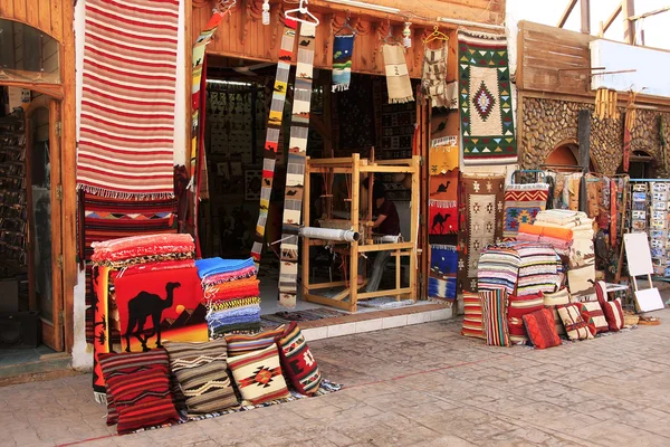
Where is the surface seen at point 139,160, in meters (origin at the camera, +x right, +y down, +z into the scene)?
(-1.78, -0.57, 6.00)

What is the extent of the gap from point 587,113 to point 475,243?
3.29 meters

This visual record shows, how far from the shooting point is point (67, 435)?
444cm

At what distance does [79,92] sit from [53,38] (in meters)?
0.49

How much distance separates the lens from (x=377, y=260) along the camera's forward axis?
28.2 ft

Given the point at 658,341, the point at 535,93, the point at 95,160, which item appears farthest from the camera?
the point at 535,93

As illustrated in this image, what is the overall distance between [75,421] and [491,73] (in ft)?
21.4

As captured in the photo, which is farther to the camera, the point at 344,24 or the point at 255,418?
the point at 344,24

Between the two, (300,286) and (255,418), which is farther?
(300,286)

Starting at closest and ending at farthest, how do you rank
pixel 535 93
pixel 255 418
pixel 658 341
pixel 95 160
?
pixel 255 418, pixel 95 160, pixel 658 341, pixel 535 93

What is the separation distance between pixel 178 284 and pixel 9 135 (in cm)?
307

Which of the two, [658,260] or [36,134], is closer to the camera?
[36,134]

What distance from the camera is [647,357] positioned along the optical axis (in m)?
6.66

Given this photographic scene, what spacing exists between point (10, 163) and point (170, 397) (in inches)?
141

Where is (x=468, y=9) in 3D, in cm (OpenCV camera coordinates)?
(173, -277, 855)

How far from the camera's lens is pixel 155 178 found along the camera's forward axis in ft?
20.0

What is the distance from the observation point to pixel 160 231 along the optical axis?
242 inches

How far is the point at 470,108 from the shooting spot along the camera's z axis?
8414mm

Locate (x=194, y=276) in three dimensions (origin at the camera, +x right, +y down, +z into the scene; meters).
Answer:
(-1.11, 0.42, 5.22)

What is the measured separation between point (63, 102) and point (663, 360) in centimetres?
614

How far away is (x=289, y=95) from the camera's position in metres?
10.6

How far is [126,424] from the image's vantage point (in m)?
4.47

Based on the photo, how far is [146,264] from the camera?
510cm
